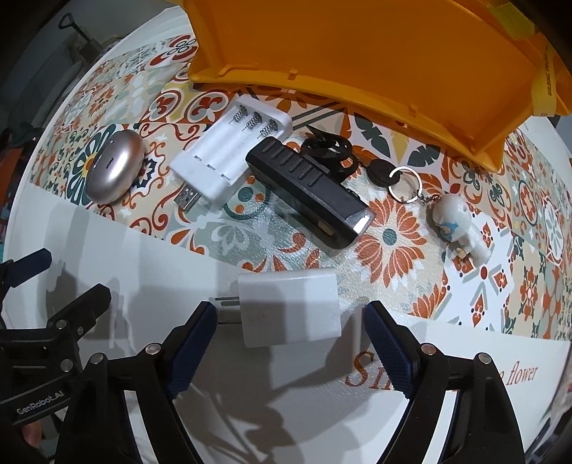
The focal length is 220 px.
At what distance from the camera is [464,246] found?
10.6cm

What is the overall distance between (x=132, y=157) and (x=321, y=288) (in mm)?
154

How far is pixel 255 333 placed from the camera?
0.10 meters

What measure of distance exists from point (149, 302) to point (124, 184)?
86mm

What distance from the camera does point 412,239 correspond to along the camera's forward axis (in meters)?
0.12

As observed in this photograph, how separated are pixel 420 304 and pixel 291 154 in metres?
0.12

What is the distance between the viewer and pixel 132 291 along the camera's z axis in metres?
0.12

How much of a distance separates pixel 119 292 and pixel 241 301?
0.10 metres

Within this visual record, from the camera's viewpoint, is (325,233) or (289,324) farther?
(325,233)

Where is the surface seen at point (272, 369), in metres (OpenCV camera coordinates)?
(-0.010, 0.072, 0.114)

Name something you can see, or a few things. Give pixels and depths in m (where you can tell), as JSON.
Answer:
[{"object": "black oblong gadget", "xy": [307, 188], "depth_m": 0.102}, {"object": "orange bin", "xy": [357, 61]}, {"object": "small white figurine", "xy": [459, 224], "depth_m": 0.103}, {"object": "white plug adapter", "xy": [289, 306], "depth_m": 0.098}, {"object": "white battery charger", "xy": [232, 154], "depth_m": 0.131}]

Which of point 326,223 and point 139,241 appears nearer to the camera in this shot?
point 326,223

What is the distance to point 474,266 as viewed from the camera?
12.1 cm

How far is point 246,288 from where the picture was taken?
9.9cm

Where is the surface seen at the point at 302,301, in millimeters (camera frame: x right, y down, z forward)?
(6, 25, 98)

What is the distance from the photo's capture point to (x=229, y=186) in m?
0.12

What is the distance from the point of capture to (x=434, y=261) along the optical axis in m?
0.12
